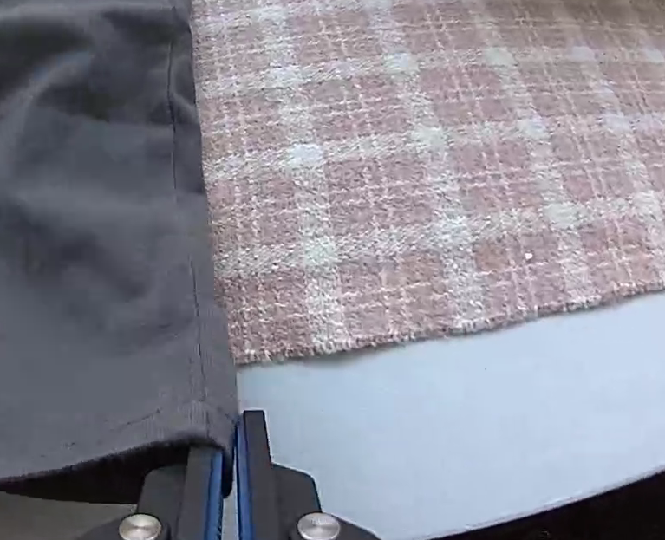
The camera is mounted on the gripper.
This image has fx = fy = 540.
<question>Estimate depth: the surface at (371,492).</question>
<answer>About 6.3 in.</answer>
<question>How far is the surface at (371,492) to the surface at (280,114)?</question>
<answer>About 5.5 in.</answer>
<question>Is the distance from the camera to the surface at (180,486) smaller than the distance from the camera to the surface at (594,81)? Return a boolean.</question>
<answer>True</answer>
